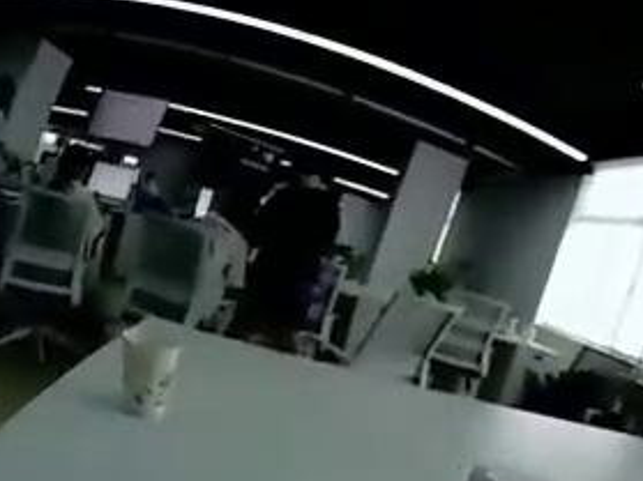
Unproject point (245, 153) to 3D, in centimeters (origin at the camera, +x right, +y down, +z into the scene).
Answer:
(-54.4, -60.9, 331.3)

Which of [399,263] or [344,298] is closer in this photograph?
[344,298]

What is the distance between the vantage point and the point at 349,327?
3098 mm

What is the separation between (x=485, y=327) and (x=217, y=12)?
337.7 cm

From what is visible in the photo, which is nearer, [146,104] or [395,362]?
[395,362]

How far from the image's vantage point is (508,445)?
28.02 inches

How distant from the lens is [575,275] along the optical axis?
4.016 m

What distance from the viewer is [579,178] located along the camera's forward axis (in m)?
4.537

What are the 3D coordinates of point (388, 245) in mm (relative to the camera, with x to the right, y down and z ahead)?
(760, 56, 5546)

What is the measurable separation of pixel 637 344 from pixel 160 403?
351.5 cm

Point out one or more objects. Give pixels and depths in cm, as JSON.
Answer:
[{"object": "paper cup", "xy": [148, 367], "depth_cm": 49.6}]

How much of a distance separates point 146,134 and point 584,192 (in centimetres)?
401.2

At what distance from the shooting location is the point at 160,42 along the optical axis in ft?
16.348

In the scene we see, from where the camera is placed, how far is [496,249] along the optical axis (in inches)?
215.01

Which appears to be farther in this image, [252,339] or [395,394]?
[252,339]

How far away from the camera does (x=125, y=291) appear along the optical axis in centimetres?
244.6

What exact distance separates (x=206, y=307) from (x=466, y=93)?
2974 mm

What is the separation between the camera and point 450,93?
4220mm
